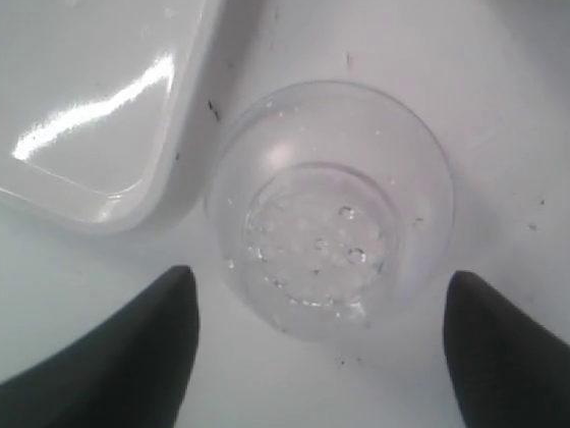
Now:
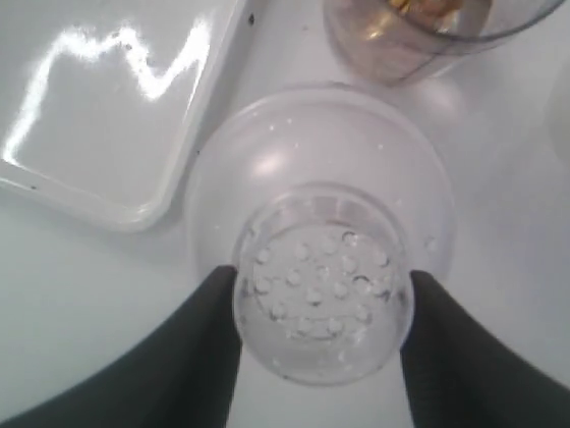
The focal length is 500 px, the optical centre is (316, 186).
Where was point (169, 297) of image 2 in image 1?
hidden
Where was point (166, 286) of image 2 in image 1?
hidden
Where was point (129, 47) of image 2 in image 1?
out of view
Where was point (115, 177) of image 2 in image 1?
[83, 138]
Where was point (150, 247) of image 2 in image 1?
[145, 246]
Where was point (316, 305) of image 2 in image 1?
moved
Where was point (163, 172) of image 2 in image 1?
[156, 130]
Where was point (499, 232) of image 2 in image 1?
out of view
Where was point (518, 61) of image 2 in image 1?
out of view
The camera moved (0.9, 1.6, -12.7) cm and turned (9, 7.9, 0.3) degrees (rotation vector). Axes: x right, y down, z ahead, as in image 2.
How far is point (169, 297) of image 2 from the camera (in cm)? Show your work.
Match in image 1: hidden, so can't triangulate
Depth: about 30.8 cm
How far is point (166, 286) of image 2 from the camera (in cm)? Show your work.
Match in image 1: hidden, so can't triangulate
Depth: about 30.8 cm
